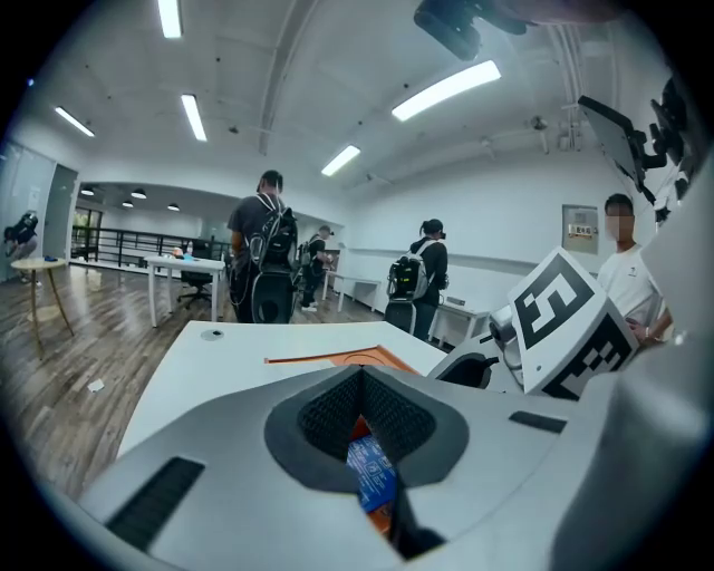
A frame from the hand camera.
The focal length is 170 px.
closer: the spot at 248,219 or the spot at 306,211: spot at 248,219
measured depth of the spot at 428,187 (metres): 2.7
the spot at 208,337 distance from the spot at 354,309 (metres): 3.4
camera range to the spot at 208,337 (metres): 0.3
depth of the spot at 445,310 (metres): 2.0
